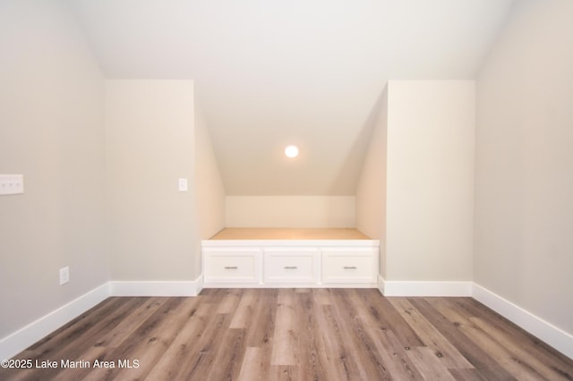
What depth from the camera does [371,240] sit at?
9.27 feet

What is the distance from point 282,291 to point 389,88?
223 cm

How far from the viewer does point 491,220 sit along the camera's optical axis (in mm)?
2357

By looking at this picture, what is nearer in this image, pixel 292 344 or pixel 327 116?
pixel 292 344

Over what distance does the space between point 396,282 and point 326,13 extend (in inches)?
95.4

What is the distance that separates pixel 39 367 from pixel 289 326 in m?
1.54

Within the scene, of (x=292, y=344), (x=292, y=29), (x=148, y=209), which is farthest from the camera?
(x=148, y=209)

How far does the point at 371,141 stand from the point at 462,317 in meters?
1.82

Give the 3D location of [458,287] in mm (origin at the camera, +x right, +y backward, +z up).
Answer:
(1650, -2604, -930)

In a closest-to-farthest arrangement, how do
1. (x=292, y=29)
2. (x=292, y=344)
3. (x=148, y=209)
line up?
(x=292, y=344) < (x=292, y=29) < (x=148, y=209)

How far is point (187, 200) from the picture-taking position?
8.46 ft

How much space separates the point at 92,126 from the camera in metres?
2.39

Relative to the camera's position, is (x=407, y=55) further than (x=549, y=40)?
Yes

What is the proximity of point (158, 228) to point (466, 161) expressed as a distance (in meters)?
2.99

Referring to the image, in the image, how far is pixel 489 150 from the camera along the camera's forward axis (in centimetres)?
238

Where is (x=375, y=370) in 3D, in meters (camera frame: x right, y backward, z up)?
(0.51, -1.57, -1.04)

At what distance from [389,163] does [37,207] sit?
2.79m

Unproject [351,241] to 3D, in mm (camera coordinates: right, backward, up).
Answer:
(675, -2830, -536)

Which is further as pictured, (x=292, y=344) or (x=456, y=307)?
(x=456, y=307)

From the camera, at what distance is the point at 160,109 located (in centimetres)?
255

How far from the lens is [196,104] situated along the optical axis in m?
2.60

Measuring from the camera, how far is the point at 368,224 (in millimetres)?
3131

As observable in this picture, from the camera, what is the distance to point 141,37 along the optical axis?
2.24 meters
